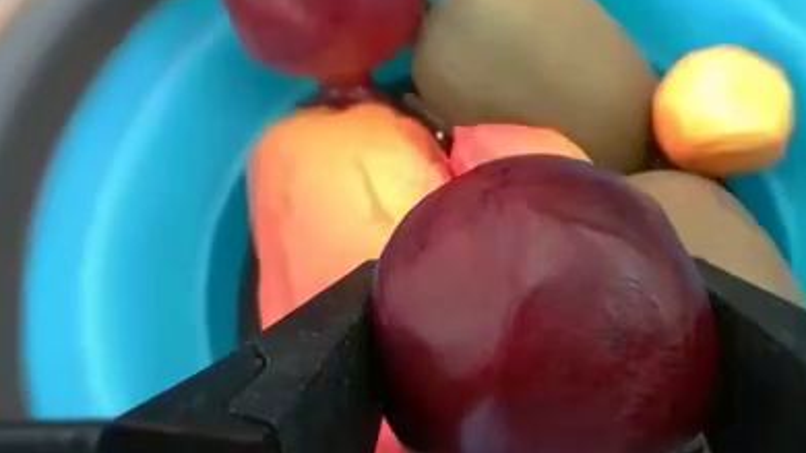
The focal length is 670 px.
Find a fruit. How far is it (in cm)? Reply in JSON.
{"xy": [546, 334], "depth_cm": 7.7}
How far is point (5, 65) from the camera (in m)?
0.137
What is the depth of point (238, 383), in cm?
6.5
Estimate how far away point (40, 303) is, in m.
0.130
